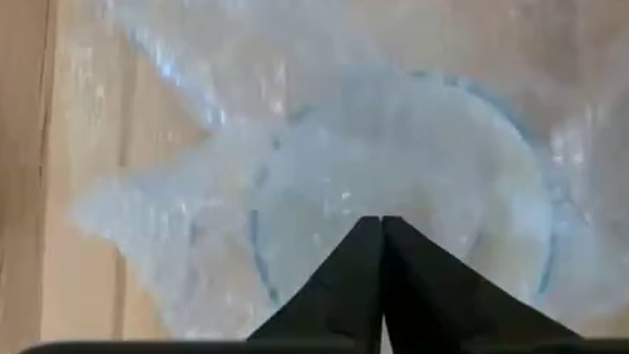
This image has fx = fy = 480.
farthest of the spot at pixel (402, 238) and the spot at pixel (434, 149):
the spot at pixel (434, 149)
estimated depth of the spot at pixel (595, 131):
23 cm
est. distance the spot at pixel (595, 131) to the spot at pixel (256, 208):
17 cm
